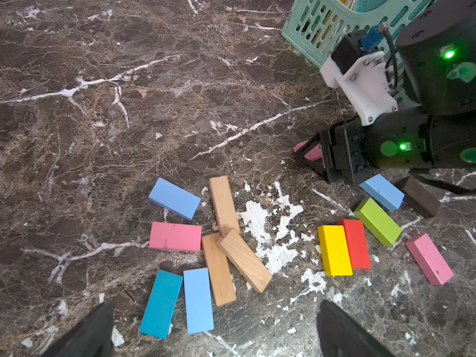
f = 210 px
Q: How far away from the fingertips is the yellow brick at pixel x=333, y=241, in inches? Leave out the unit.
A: 9.6
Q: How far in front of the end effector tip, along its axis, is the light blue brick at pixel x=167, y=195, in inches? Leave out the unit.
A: 7.0
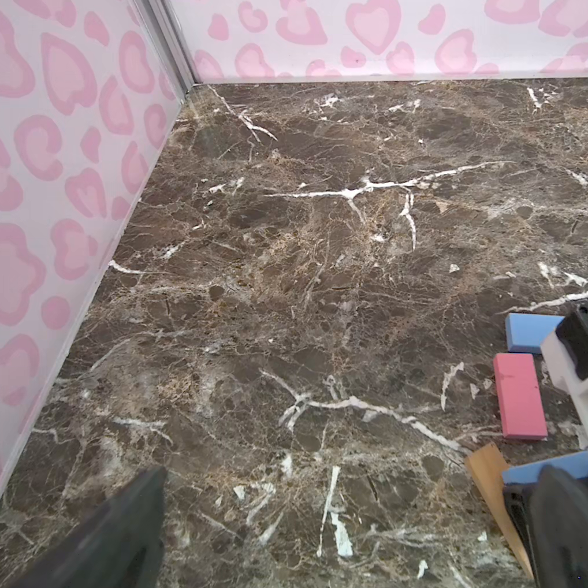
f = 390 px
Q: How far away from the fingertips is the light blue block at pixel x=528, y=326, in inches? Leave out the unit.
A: 11.1
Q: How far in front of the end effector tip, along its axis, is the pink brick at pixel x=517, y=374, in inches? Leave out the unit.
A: 7.0
